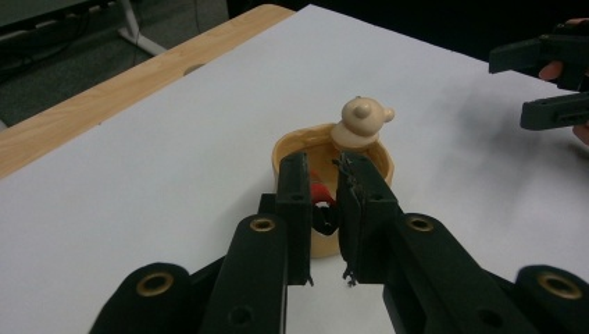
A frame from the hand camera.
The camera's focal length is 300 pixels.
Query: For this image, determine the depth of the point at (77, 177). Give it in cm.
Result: 27.0 centimetres
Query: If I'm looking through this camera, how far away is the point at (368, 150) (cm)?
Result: 21.1 centimetres
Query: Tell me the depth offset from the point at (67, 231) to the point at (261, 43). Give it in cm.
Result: 20.4 centimetres
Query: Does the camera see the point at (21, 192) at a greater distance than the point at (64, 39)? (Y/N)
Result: N
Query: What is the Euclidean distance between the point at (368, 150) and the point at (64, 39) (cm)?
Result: 207.8 centimetres
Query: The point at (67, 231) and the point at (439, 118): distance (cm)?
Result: 37.8 centimetres
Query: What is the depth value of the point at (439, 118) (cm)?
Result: 34.5 centimetres
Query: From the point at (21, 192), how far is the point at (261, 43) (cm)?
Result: 33.0 centimetres
